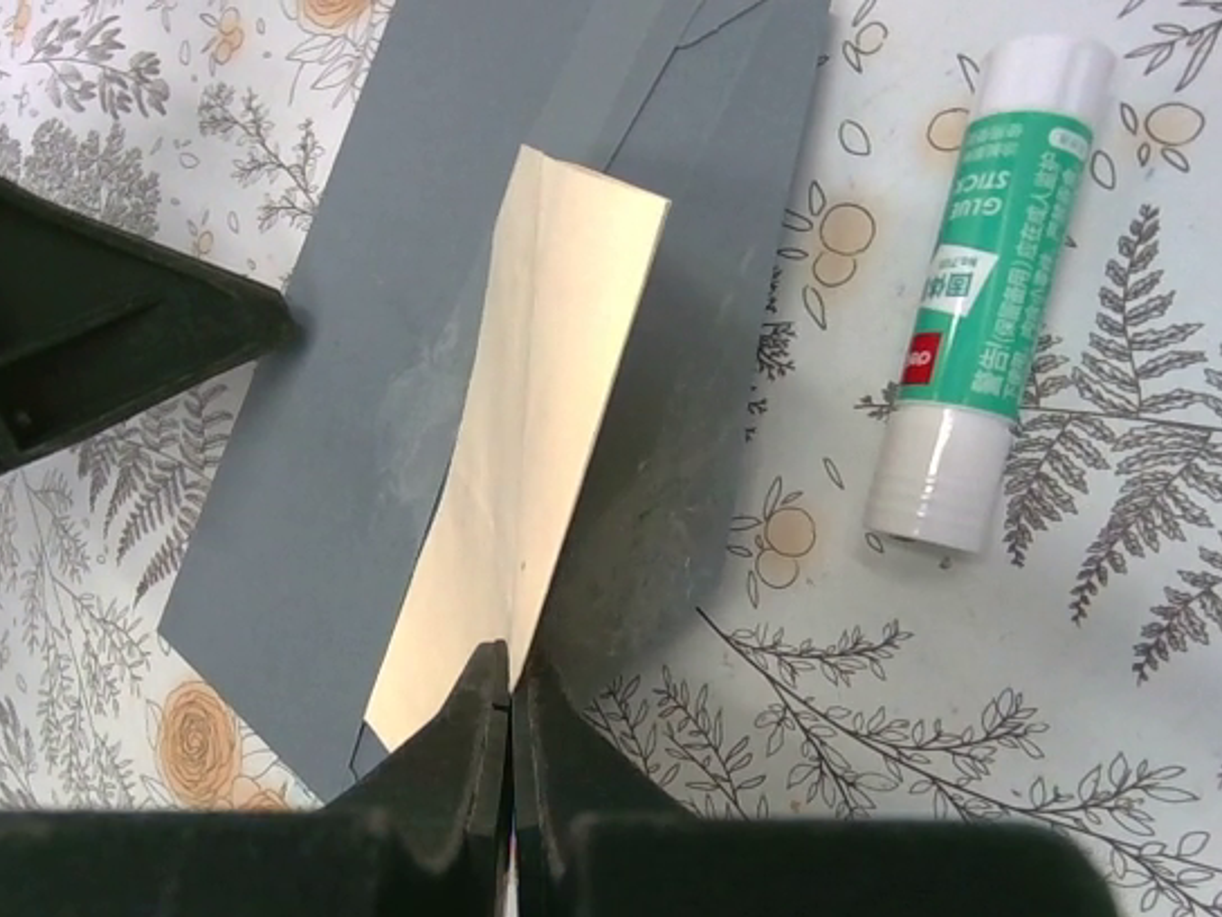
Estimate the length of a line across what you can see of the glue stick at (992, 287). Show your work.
Real span ~ 1.8 cm
Edge pixels: (930, 271), (1045, 302)
Span in the image = sqrt((1045 - 930)**2 + (302 - 271)**2) = 119 px
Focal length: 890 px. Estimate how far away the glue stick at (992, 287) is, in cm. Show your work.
Distance from the camera = focal length * real span / span in the image = 890 * 1.8 / 119 = 13.5 cm
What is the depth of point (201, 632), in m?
0.273
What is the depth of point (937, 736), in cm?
15.8
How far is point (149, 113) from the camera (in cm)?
30.5
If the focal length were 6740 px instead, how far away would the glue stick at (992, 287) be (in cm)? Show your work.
Distance from the camera = focal length * real span / span in the image = 6740 * 1.8 / 119 = 101.9 cm
